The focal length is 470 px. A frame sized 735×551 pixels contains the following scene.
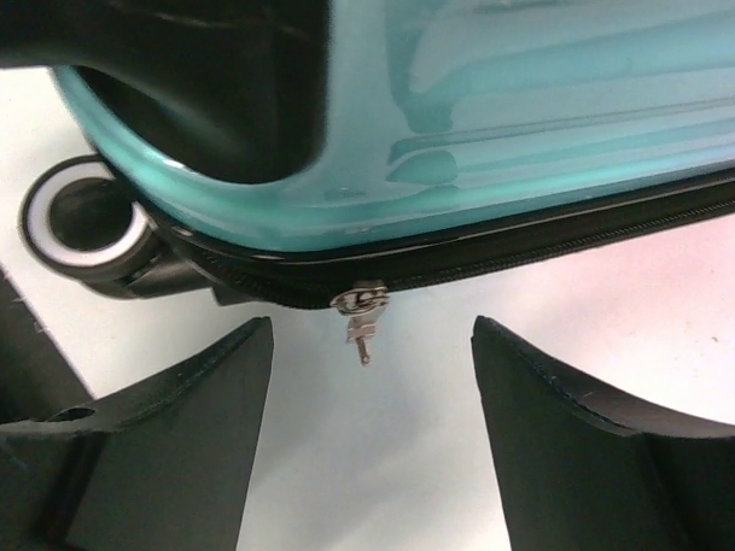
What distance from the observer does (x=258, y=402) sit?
136 mm

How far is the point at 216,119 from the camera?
0.237 ft

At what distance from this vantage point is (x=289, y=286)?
0.136 meters

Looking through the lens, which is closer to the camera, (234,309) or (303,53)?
(303,53)

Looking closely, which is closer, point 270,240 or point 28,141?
point 270,240

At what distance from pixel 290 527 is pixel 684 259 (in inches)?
11.06

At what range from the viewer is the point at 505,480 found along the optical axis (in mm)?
116

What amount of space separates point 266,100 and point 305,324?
19.6cm

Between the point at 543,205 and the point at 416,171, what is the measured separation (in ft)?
0.168

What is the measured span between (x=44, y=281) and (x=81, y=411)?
0.639 ft

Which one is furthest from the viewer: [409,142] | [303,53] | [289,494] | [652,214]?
[289,494]

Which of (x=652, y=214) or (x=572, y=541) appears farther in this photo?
(x=652, y=214)

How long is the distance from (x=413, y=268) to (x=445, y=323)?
0.448ft

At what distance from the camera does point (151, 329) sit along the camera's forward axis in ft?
0.795

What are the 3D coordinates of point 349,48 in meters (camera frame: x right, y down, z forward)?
(-0.002, -0.029, 0.061)

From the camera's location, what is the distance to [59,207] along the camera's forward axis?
200 mm

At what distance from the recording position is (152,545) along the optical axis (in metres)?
0.078

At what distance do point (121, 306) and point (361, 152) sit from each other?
0.671 feet

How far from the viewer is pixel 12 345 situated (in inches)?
9.22

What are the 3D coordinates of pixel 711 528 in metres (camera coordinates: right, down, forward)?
(0.036, 0.027, 0.049)

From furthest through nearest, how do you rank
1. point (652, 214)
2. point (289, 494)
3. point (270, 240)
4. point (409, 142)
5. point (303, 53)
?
point (289, 494) > point (652, 214) > point (270, 240) > point (409, 142) > point (303, 53)

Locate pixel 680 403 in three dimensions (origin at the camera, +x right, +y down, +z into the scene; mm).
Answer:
(185, 76, 276)

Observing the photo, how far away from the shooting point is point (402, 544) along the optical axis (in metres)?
0.244
